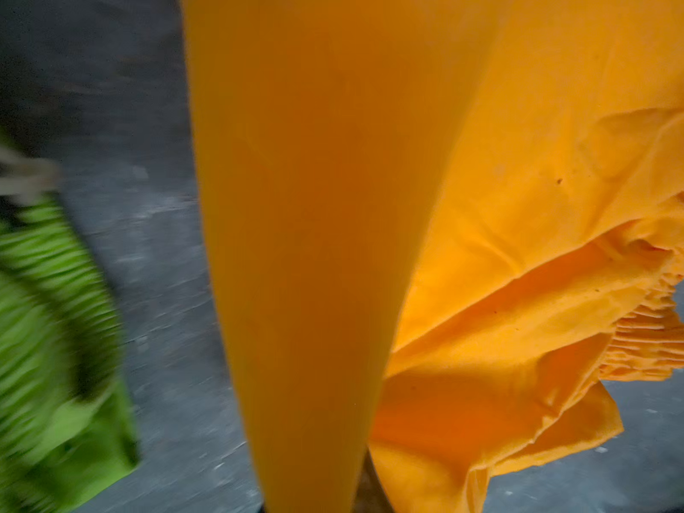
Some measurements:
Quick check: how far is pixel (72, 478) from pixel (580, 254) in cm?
26.5
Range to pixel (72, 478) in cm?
12.9
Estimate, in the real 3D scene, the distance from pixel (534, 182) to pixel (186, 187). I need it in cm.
15.7
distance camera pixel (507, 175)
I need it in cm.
13.6
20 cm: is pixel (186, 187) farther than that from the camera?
no
